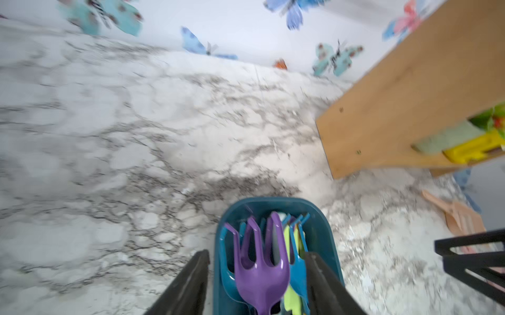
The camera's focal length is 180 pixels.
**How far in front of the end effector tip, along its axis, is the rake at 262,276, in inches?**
2.4 in

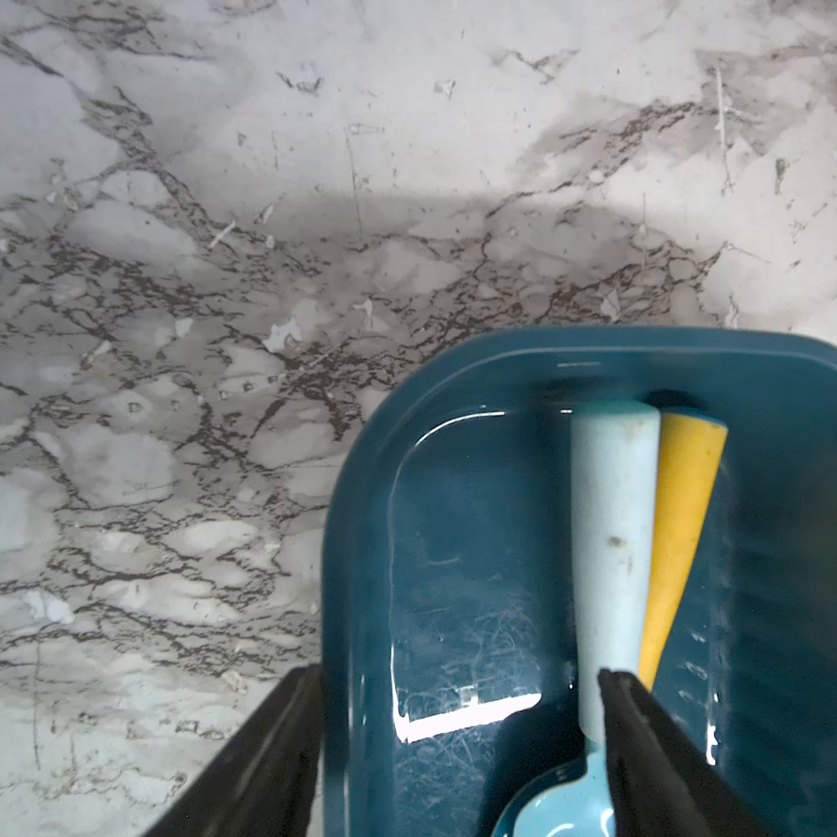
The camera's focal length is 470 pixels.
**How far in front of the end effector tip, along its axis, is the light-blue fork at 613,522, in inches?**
2.3 in

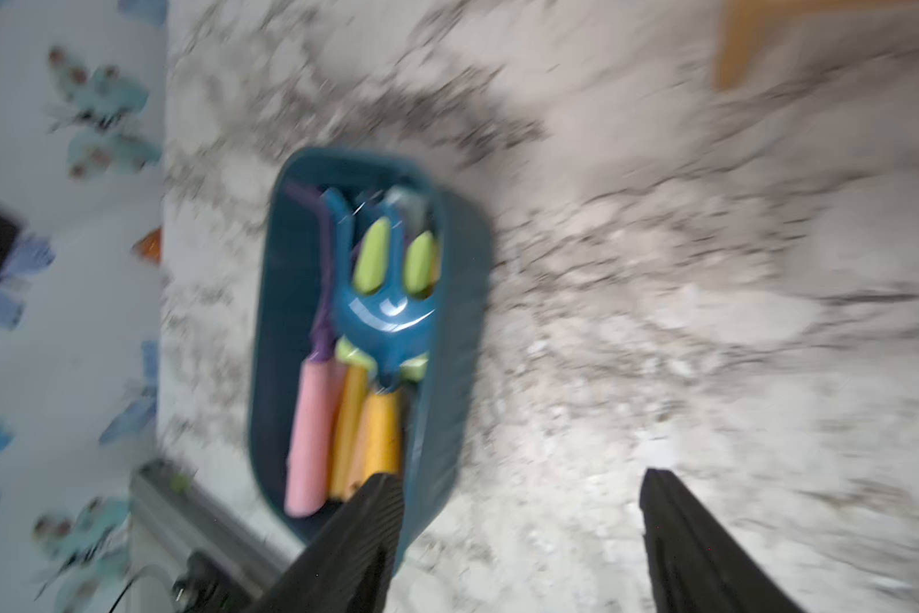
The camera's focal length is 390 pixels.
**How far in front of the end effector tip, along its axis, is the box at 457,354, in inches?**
4.6 in

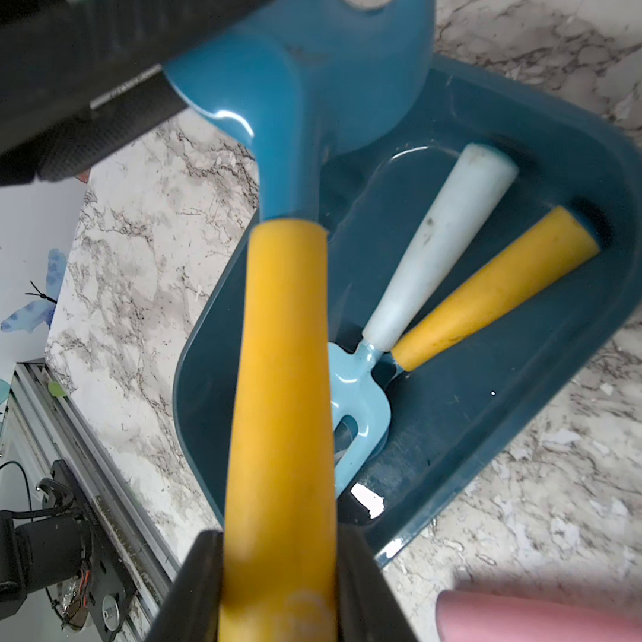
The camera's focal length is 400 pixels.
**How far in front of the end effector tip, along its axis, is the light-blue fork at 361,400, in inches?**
5.0 in

